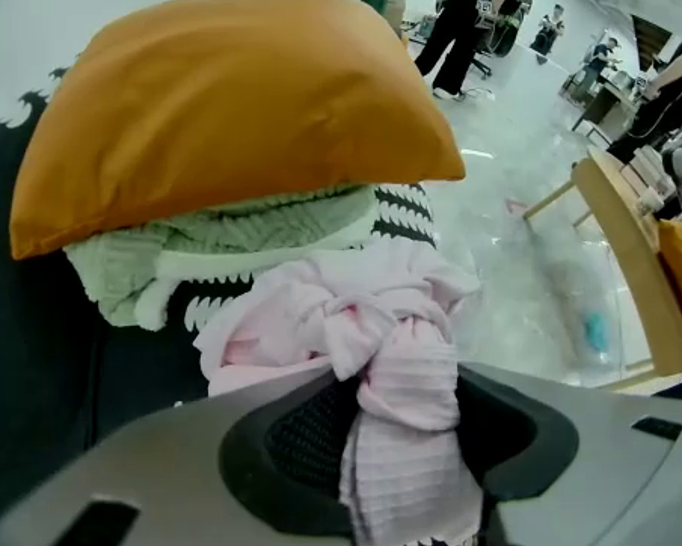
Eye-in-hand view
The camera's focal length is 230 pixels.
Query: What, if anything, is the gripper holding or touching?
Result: The gripper is holding a bunched-up pink cloth.
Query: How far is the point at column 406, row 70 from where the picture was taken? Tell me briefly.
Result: Somewhere near 0.180 metres.
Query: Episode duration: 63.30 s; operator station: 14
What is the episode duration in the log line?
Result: 63.30 s
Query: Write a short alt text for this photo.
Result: A robot gripper works with fabric items beside an orange cushion in a busy indoor workspace.
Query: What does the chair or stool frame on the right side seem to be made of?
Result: Light-coloured wood
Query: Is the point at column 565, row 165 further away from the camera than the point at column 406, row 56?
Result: Yes.
